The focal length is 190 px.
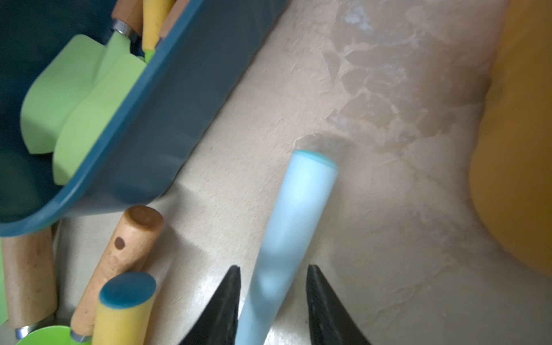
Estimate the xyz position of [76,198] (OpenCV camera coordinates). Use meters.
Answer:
(-0.081, 0.011, 0.080)

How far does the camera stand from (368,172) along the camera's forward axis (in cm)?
11.7

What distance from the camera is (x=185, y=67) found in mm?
92

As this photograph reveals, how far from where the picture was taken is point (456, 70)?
118 millimetres

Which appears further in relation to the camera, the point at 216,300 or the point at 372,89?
the point at 372,89

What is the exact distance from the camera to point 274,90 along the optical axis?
140mm

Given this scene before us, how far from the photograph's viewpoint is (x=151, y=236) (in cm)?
11.4

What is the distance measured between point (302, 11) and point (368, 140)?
0.104 meters

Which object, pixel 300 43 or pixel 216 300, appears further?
pixel 300 43

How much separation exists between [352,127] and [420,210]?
0.058 metres

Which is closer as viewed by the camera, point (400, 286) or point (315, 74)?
point (400, 286)

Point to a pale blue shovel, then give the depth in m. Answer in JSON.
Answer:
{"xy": [296, 208], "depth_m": 0.100}

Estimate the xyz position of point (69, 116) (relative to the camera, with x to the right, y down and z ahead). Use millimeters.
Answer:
(-151, -38, 144)

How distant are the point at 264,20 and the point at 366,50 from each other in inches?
2.77

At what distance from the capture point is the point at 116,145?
0.081m

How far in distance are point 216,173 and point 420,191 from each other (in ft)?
0.418

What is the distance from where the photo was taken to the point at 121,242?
0.110 m

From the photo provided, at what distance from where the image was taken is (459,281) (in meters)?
0.098
